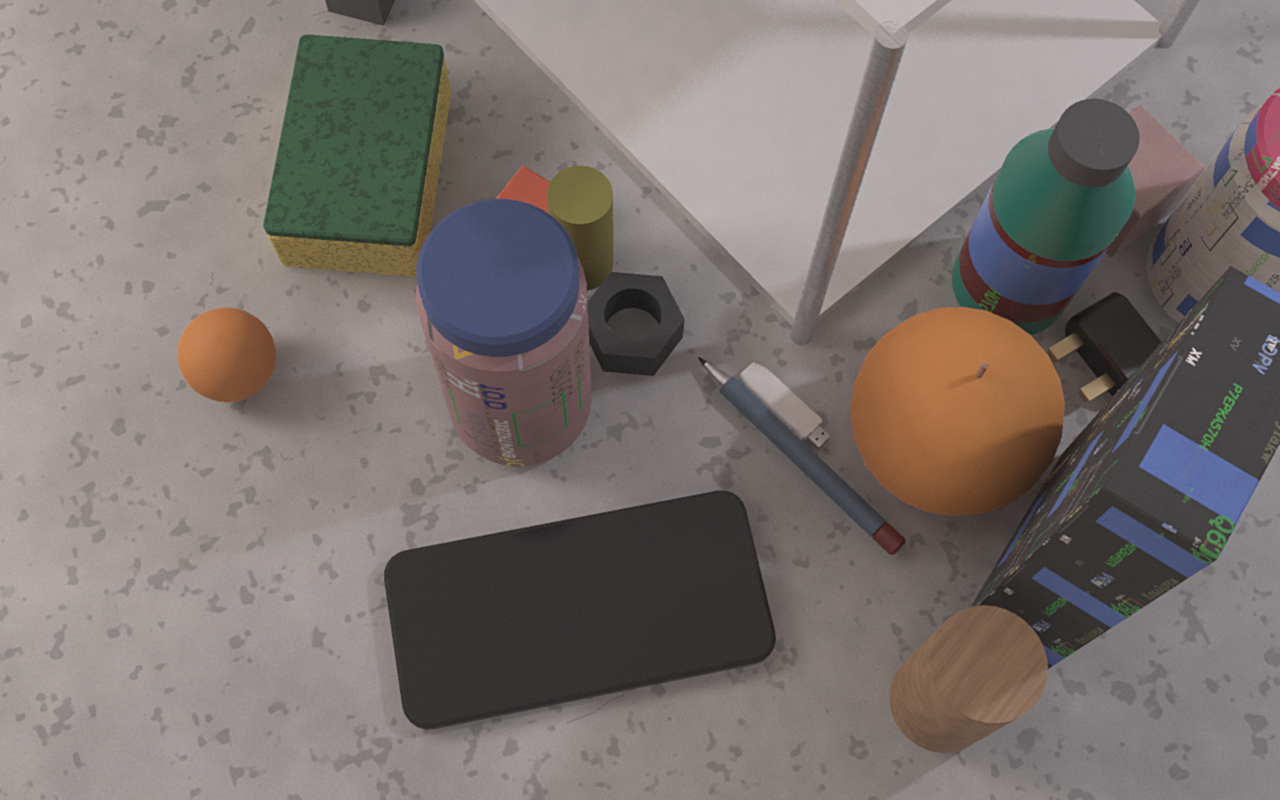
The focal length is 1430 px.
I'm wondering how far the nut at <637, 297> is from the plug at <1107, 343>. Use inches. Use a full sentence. The direct distance between the plug at <1107, 343> and the nut at <637, 297> works out to 7.9 inches.
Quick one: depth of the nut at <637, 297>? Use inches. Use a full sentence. In camera coordinates, the nut at <637, 297> has a depth of 24.5 inches.
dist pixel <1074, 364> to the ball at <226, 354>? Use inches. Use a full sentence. Pixel <1074, 364> and the ball at <226, 354> sit about 14.2 inches from each other.
